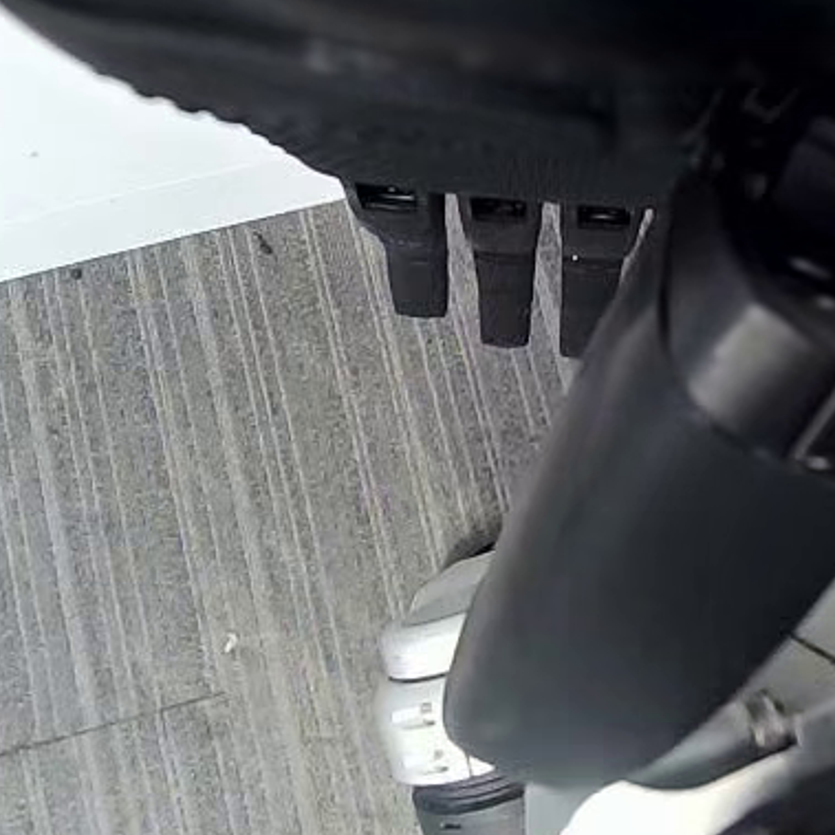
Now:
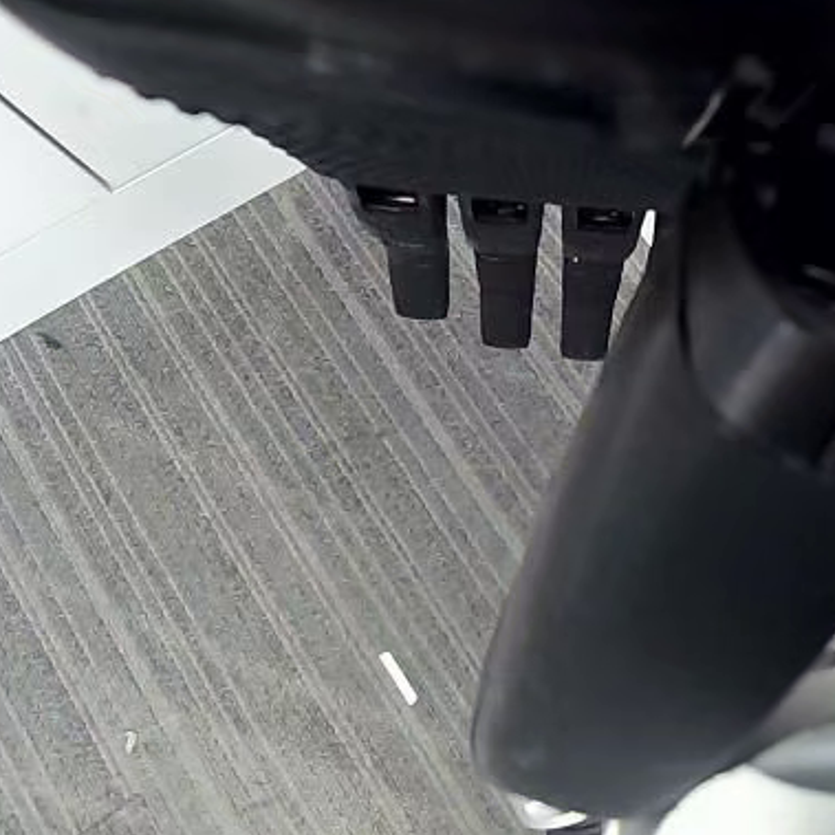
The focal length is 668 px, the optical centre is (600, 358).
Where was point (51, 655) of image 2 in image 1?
[184, 538]
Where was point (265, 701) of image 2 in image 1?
[357, 650]
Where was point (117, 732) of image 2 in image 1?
[222, 630]
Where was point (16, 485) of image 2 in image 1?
[195, 371]
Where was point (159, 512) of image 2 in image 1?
[314, 441]
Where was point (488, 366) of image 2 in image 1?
hidden
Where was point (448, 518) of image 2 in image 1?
hidden
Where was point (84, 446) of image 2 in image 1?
[265, 355]
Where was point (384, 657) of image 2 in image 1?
hidden
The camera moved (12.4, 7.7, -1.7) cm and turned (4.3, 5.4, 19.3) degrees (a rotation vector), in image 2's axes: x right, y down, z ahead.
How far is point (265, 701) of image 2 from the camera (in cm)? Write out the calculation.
In image 1: (357, 650)
Lens distortion: small
Corrected for the turn = (357, 650) rotated by (-4.3, -5.4, -19.3) degrees = (402, 803)
Disparity in x = 402 − 265 = 137 px
Pixels from centre = 402 − 600 = -198 px
Depth = (focal length × move right − pixels from centre × move ahead) / disparity = (668 × 12.4 − (-198) × (-1.7)) / 137 = (8283.2 − 336.6) / 137 = 7946.6 / 137 = 58.0 cm
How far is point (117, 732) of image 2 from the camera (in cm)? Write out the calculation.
In image 1: (222, 630)
Lens distortion: small
Corrected for the turn = (222, 630) rotated by (-4.3, -5.4, -19.3) degrees = (251, 840)
Disparity in x = 251 − 117 = 134 px
Pixels from centre = 251 − 600 = -349 px
Depth = (focal length × move right − pixels from centre × move ahead) / disparity = (668 × 12.4 − (-349) × (-1.7)) / 134 = (8283.2 − 593.3) / 134 = 7689.9 / 134 = 57.4 cm
